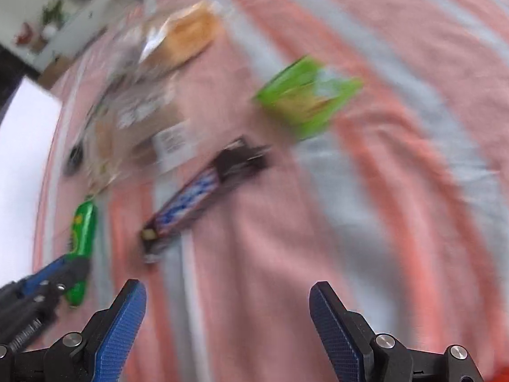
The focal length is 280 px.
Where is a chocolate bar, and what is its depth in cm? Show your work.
Pixel: (200, 196)
Opposite edges: (141, 244), (259, 146)
Apparent span = √((259 − 141)² + (244 − 146)²) = 153 px
Physical span ≈ 10.2 cm
Distance = focal length × physical span / apparent span = 280 × 10.2 / 153 = 18.7 cm
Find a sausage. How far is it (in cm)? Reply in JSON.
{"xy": [81, 242], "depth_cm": 22.4}
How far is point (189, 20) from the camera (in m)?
0.228
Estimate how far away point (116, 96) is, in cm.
26.1
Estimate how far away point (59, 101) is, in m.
0.459
